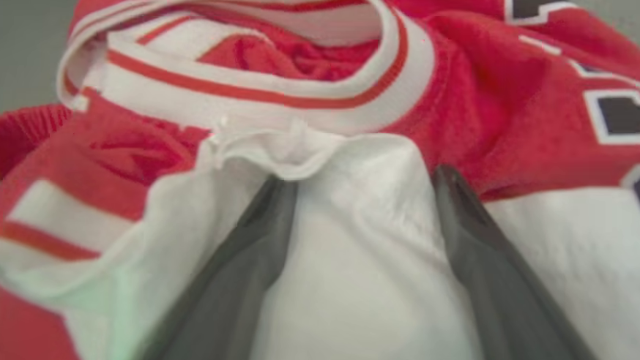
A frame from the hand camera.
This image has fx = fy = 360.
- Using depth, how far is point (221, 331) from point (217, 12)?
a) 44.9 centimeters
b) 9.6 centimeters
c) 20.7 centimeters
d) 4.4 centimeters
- b)
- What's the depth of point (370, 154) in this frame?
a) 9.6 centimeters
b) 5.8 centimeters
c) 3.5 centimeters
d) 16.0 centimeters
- a)
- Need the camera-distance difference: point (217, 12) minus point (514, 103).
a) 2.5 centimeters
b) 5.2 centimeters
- a)
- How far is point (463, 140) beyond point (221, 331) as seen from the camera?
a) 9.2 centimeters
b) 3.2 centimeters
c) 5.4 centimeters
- b)
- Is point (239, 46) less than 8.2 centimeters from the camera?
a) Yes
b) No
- b)
